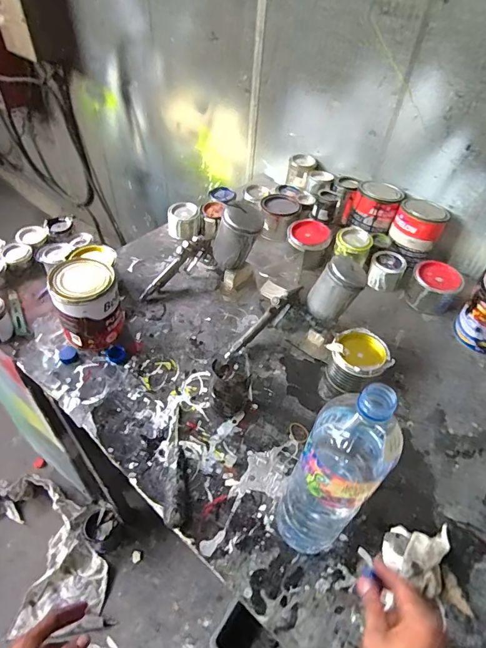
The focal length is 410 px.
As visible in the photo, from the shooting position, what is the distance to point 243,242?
790mm

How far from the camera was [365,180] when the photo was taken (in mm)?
1017

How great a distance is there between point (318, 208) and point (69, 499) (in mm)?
1279

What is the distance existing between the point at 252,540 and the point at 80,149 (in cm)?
195.0

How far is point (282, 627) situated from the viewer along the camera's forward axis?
495 mm

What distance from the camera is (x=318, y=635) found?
49.0 centimetres

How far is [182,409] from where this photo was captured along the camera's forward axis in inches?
26.96

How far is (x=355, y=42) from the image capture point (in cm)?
87.3

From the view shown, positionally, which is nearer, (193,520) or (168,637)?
(193,520)

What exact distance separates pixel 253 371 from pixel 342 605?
374 mm

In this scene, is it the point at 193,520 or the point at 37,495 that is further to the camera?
the point at 37,495

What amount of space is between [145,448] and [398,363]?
493 millimetres

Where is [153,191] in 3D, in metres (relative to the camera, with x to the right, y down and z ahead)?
(-0.369, -0.547, 1.681)

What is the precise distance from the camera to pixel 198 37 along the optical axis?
1.111 m

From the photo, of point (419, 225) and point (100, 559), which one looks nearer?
point (419, 225)

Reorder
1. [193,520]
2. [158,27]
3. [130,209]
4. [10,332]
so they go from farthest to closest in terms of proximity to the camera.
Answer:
[130,209] > [158,27] > [10,332] > [193,520]

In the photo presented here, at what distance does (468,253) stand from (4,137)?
2345mm

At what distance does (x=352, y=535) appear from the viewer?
0.573 m

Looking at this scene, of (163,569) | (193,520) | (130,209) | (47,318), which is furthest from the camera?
(130,209)

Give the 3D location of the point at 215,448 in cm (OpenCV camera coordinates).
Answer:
(-4.3, 19.8, 64.5)

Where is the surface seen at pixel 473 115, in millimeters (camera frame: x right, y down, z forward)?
(458, -416, 808)

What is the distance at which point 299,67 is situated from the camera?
3.207 ft

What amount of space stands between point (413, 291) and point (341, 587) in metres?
0.581
